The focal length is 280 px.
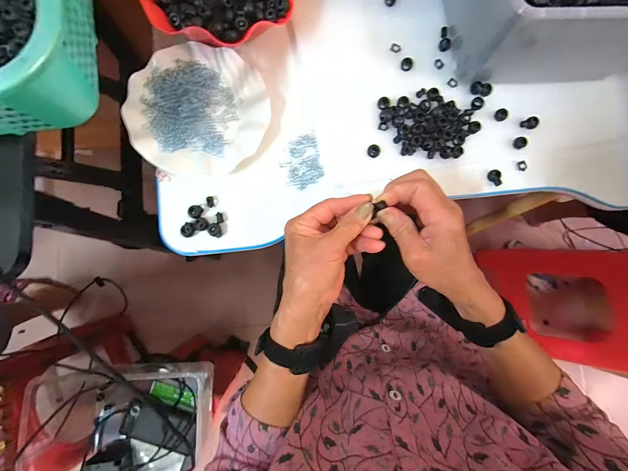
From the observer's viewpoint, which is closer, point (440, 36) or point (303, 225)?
point (303, 225)

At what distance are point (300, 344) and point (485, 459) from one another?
0.178m

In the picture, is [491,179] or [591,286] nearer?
[491,179]

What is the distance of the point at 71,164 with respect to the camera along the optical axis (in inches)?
16.96

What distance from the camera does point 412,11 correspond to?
0.430 meters

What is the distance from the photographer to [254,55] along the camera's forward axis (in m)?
0.413

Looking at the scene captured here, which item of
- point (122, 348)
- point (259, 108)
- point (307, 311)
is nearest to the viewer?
point (307, 311)

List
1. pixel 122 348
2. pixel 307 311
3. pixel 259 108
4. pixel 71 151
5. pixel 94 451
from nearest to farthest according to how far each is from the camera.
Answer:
1. pixel 307 311
2. pixel 259 108
3. pixel 71 151
4. pixel 94 451
5. pixel 122 348

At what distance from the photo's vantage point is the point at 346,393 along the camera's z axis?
326 millimetres

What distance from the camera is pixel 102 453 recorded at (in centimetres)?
60.7

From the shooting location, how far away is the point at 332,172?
0.394 metres

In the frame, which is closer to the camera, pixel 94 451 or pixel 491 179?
pixel 491 179

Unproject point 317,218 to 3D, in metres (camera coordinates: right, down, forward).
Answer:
(0.003, -0.017, 0.286)

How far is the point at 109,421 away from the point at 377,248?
28.49 inches

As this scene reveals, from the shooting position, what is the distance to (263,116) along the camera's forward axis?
38.8cm

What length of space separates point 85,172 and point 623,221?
1.111m

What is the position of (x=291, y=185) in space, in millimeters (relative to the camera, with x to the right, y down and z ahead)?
(-31, -68, 391)

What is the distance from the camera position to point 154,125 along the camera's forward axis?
1.234ft

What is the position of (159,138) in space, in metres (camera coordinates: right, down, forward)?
(-0.204, -0.128, 0.374)

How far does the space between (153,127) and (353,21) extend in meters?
0.333

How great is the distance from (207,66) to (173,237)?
0.789 ft

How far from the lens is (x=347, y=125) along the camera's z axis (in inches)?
15.95

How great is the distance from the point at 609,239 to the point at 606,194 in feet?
2.122
